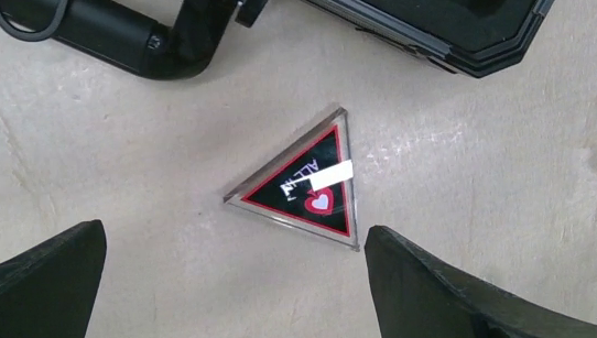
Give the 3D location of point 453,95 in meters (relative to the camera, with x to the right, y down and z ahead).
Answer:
(0.072, -0.035, 0.229)

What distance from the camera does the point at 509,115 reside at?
0.775 feet

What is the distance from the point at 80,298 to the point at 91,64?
0.116m

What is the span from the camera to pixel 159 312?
24.2 centimetres

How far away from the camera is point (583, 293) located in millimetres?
275

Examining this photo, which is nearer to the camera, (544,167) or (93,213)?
(93,213)

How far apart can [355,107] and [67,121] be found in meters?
0.132

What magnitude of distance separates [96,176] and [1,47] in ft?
0.227

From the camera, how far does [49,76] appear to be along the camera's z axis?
0.652ft

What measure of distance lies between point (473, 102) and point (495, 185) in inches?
1.78

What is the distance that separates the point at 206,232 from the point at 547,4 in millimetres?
170

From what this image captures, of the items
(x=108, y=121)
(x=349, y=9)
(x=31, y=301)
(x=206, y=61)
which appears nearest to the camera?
(x=31, y=301)

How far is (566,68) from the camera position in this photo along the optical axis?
23.3 centimetres

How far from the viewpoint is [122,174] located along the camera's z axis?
217mm

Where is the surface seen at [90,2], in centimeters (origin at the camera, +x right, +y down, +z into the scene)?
(-7.9, -6.3, 17.2)

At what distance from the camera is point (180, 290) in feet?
0.788

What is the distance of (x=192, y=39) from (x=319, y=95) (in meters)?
0.069

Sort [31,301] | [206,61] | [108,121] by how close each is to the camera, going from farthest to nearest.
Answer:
[108,121], [206,61], [31,301]

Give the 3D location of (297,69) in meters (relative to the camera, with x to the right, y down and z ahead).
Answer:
(-0.001, -0.045, 0.214)

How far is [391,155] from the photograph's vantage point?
23.4cm

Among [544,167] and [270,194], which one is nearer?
[270,194]

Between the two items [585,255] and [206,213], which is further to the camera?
[585,255]

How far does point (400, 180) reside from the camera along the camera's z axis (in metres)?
0.238
